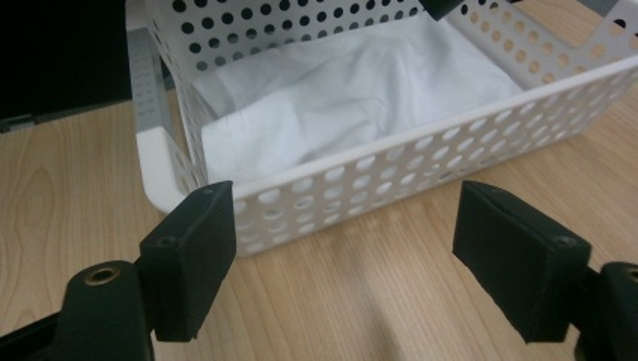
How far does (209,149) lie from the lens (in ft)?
0.521

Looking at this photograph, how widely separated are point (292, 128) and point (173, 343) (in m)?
0.120

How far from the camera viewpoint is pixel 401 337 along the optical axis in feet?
0.508

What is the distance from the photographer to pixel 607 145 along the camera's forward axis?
21.4cm

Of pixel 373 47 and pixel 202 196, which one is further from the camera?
pixel 373 47

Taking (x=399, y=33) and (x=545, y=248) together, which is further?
(x=399, y=33)

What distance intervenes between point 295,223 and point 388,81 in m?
0.121

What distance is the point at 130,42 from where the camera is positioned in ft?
0.549

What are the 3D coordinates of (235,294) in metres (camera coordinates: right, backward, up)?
(-0.043, -0.169, -0.059)

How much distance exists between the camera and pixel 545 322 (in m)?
0.069

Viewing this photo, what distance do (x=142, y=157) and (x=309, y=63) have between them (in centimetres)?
16.0

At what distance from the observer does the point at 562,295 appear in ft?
0.218

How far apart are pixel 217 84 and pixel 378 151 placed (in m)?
0.174

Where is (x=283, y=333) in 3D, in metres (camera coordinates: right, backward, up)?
(-0.017, -0.158, -0.074)

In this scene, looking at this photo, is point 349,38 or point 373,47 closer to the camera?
point 373,47

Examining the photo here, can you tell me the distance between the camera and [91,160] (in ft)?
0.726

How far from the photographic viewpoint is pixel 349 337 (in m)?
0.156
